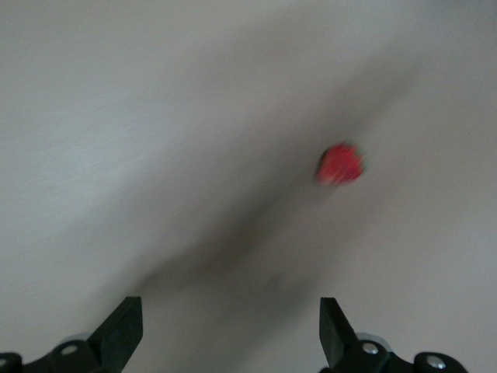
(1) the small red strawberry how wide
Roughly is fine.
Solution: 4 centimeters
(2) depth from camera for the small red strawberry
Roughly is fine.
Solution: 23 centimeters
